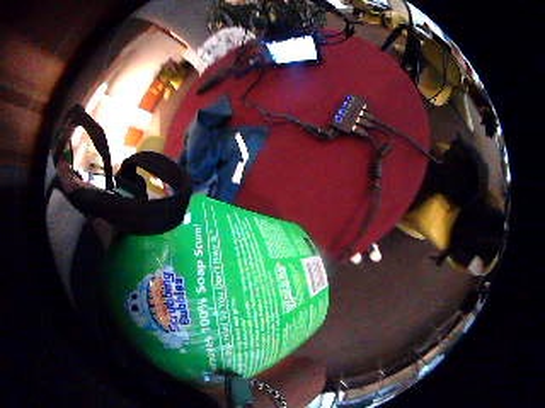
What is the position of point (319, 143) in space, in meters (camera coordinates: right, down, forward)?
(0.076, -0.095, 0.213)

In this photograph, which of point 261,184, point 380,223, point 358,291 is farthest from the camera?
point 358,291

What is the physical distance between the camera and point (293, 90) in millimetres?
235

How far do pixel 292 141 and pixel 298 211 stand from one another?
0.431 ft

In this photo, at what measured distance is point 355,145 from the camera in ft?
0.623

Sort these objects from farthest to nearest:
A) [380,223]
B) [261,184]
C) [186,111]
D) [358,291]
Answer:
[358,291], [186,111], [261,184], [380,223]

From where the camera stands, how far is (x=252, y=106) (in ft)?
0.883

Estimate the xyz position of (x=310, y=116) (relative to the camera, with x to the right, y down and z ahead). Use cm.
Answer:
(6.7, -15.7, 22.0)

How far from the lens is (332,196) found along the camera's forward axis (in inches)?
7.96

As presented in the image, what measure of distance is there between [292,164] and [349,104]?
6.26 inches

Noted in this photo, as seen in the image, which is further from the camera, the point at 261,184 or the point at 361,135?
the point at 261,184

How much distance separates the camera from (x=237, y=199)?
272 mm

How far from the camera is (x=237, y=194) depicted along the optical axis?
27.2 cm

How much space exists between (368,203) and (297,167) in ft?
0.449

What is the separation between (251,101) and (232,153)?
15.6 cm

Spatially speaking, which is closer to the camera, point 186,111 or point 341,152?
point 341,152

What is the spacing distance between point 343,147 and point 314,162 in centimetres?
5.8

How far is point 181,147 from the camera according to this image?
377 millimetres

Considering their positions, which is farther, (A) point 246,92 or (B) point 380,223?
(A) point 246,92

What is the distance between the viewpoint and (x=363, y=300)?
744mm

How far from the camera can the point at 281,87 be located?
24.6 cm

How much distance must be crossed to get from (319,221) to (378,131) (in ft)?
0.640

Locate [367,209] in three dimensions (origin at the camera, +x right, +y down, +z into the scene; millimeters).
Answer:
(146, 22, 180)
